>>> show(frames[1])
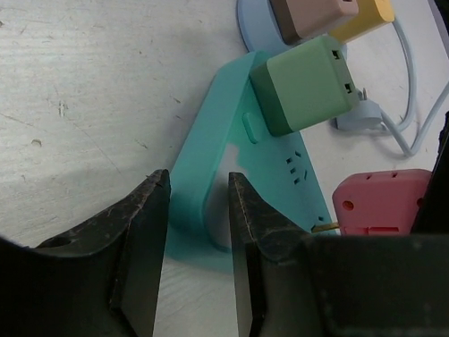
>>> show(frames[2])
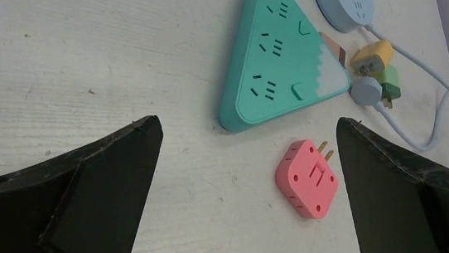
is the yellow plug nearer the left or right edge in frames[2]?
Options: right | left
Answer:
right
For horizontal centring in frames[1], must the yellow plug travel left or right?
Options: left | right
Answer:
left
